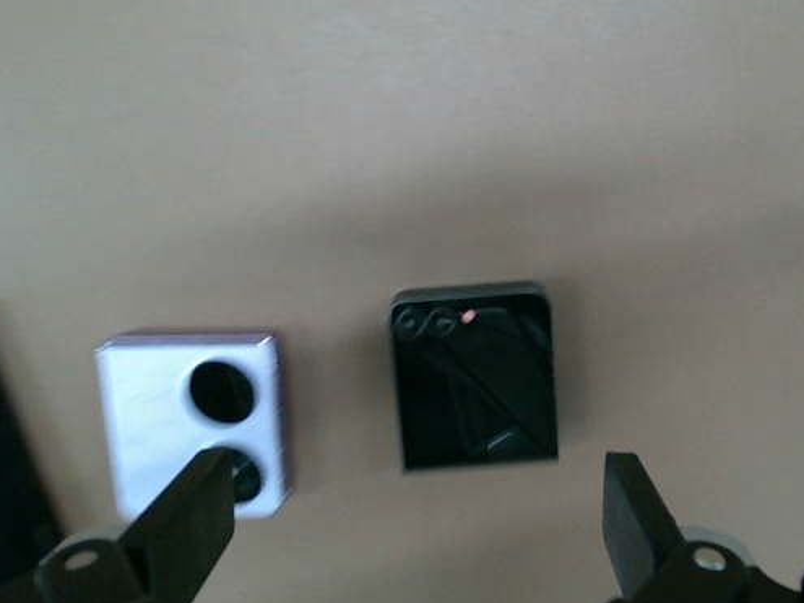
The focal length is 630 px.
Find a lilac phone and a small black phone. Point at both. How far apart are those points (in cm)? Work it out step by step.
Lilac phone: pixel (194, 418), depth ≈ 27.8 cm
Small black phone: pixel (475, 376), depth ≈ 26.9 cm
Gap in the image plane ≈ 12.6 cm
Depth gap = 27.8 - 26.9 = 0.9 cm
Total distance = sqrt(gap in the image plane^2 + depth gap^2) = sqrt(12.6^2 + 0.9^2) = 12.6 cm
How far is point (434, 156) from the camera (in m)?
0.272
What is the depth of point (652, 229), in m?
0.280
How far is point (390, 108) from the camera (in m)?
0.268
